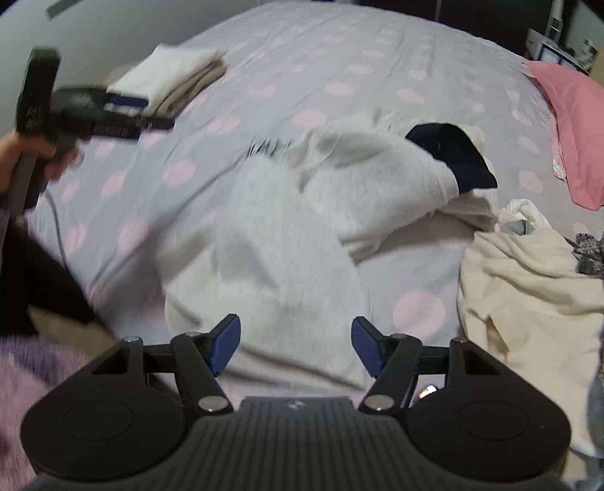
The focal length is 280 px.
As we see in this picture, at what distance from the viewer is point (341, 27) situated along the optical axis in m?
0.86

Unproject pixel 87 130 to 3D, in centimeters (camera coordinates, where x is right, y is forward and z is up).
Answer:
(-19.7, 19.2, 11.5)

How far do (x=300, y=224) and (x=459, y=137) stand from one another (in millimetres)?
255

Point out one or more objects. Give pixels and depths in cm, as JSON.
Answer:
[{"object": "sweatshirt", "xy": [287, 234], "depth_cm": 33.0}]

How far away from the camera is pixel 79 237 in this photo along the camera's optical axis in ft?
1.54

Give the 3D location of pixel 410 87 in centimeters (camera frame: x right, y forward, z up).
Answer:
(29.9, 60.9, 43.8)

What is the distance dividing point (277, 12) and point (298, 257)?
1.45m

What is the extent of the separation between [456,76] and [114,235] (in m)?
1.01

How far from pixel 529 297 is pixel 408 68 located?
73.4cm

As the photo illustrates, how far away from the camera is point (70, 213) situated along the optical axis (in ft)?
1.66

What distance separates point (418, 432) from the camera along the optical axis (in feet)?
0.14

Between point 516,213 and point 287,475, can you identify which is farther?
point 516,213

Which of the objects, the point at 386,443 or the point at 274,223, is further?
the point at 274,223

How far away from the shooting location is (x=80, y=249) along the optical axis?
0.46m

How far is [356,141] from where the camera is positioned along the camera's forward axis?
0.35m

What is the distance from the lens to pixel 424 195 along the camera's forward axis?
1.056ft

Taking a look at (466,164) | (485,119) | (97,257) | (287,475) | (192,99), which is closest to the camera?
(287,475)

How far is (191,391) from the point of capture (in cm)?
5.9
